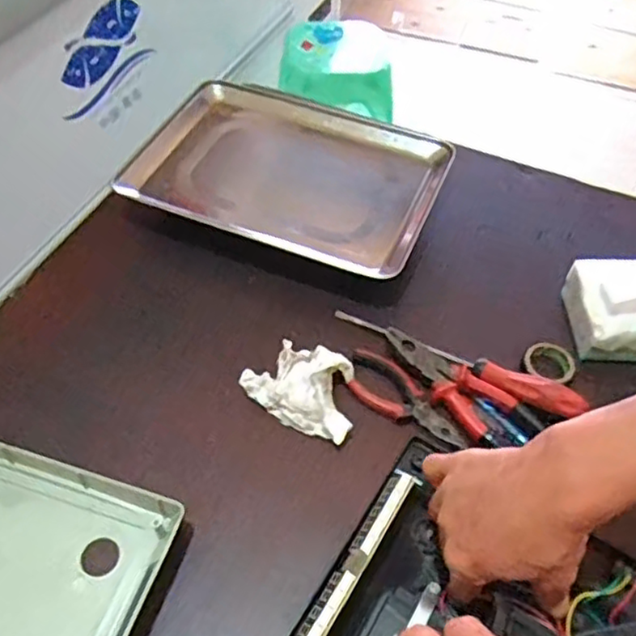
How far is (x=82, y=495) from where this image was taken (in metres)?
0.54

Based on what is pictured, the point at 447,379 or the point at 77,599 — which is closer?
the point at 77,599

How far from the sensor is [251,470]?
22.76 inches

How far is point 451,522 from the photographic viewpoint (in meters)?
0.42

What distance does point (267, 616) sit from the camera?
0.49m

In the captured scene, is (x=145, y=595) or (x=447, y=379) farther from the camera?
(x=447, y=379)

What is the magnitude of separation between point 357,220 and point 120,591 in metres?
0.44

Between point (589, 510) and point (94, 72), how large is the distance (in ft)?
3.88

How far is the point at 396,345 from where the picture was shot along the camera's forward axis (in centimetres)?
62.5

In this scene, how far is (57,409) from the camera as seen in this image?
627 millimetres

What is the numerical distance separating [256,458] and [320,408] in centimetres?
7.4

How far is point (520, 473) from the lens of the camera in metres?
0.38

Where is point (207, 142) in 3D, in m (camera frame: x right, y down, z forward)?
(-0.132, -0.211, 0.777)

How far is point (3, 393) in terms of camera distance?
0.63m

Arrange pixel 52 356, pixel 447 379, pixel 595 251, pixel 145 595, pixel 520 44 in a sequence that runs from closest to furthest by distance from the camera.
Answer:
pixel 145 595 → pixel 447 379 → pixel 52 356 → pixel 595 251 → pixel 520 44

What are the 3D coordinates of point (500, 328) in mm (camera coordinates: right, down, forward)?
(193, 12, 685)

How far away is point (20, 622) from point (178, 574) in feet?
0.41

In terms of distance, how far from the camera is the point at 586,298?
63.2 cm

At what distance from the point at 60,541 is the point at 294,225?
0.39 meters

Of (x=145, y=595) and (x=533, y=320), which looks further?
(x=533, y=320)

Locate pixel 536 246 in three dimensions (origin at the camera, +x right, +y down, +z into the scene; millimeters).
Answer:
(252, -83, 747)

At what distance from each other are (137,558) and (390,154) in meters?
0.51

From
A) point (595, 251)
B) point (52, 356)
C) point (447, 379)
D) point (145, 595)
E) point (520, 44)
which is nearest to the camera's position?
point (145, 595)
